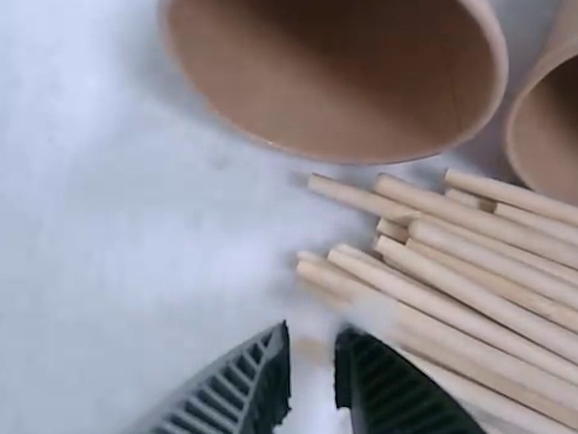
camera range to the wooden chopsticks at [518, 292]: 13.6 centimeters.
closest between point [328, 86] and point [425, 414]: Point [425, 414].
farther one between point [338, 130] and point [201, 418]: Point [338, 130].
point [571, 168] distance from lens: 15.1 centimeters.
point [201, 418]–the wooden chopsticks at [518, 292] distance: 8.4 centimeters.
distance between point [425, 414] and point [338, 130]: 8.2 centimeters.
